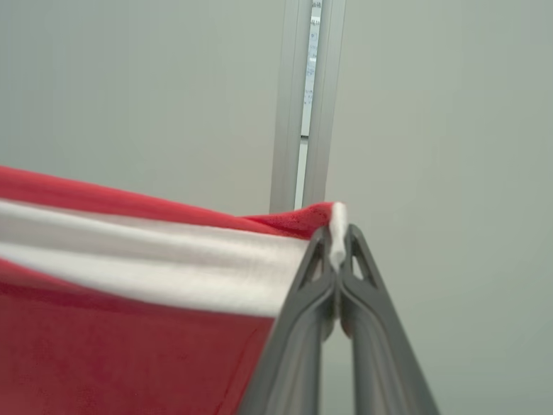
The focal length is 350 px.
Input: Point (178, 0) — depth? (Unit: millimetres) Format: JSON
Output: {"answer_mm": 552}
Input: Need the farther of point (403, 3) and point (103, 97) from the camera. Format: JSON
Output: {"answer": "point (103, 97)"}
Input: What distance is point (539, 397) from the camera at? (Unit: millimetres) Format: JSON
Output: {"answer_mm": 518}
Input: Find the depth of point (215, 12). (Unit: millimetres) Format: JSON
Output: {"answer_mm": 544}
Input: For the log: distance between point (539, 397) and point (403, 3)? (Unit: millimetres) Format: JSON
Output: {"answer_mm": 666}
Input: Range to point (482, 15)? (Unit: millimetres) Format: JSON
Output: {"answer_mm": 472}
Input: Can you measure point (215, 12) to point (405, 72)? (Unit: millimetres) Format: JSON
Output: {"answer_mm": 301}
